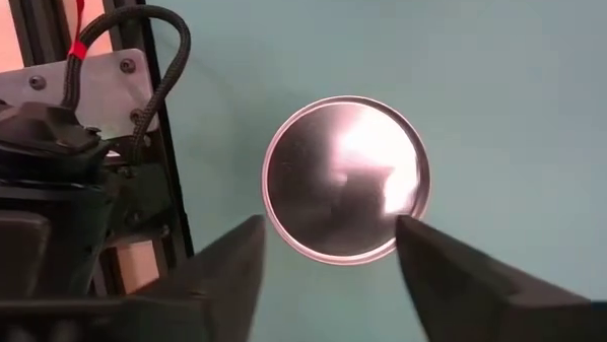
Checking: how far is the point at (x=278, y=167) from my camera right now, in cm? 11.4 centimeters.
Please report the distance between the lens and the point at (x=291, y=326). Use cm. Its depth is about 21.9 centimeters.
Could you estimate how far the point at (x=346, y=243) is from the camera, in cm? About 11.8 centimeters.
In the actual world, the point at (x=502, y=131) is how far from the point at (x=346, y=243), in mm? Somewhere around 164 millimeters.
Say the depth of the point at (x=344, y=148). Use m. The depth is 0.115 meters.
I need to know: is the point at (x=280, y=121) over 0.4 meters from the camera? no
